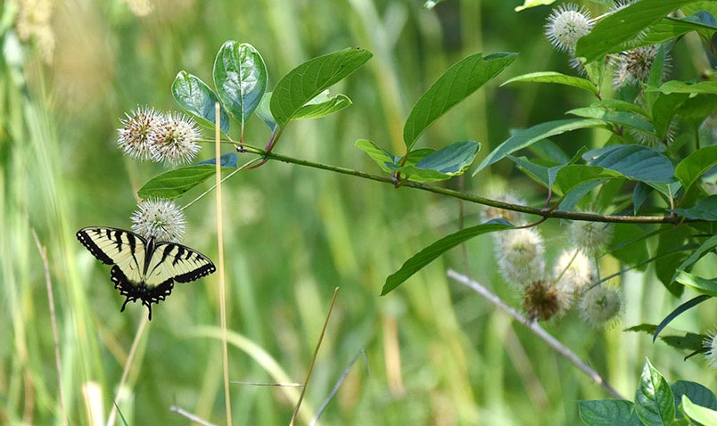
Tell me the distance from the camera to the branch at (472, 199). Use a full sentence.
The camera sees the branch at (472, 199) at a depth of 0.590m.
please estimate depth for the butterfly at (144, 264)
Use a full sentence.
By my estimate, the butterfly at (144, 264) is 0.771m from the camera.
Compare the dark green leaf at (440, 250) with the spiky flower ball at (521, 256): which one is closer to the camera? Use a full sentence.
Looking at the dark green leaf at (440, 250) and the spiky flower ball at (521, 256), the camera sits closer to the dark green leaf.
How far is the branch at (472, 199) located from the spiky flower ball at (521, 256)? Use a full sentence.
The direct distance between the branch at (472, 199) and the spiky flower ball at (521, 256) works out to 0.181m.
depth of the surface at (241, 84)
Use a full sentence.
Looking through the camera, the surface at (241, 84) is about 0.619m away.
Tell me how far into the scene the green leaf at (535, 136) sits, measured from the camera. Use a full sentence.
The green leaf at (535, 136) lies at roughly 0.634m from the camera.
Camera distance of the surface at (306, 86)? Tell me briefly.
The surface at (306, 86) is at a depth of 0.594m.
